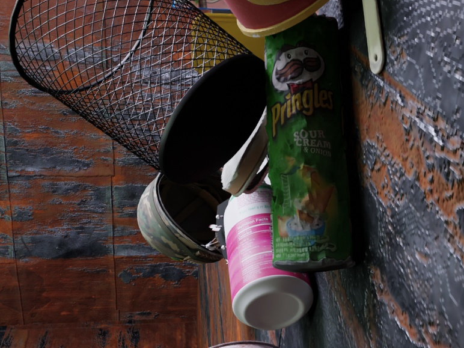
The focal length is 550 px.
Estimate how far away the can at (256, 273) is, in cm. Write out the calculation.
Edges: (231, 197), (285, 327)
Real span across the line of sight ≈ 16.6 cm
Span in pixels = √((285 − 231)² + (327 − 197)²) = 141 px
Distance = focal length × real span ÷ span in pixels = 550 × 16.6 ÷ 141 = 64.8 cm
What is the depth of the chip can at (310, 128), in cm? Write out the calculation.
Edges: (301, 21), (316, 270)
Real span across the line of sight ≈ 22.0 cm
Span in pixels = √((316 − 301)² + (270 − 21)²) = 249 px
Distance = focal length × real span ÷ span in pixels = 550 × 22.0 ÷ 249 = 48.6 cm
